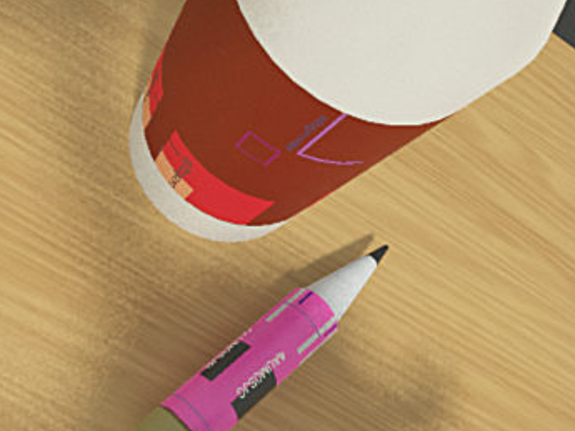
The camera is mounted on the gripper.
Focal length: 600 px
Q: Along the viewing direction, how far away is the bottle located at (359, 14)?
A: 0.088 metres.
Q: How far is the spot at (482, 415) from me, looking through this camera?
A: 0.186 metres.
Q: Who's farther from the camera here, the spot at (227, 19) or the marker located at (250, 368)?
A: The marker located at (250, 368).
Q: the depth at the spot at (392, 385)?
A: 0.175 metres.
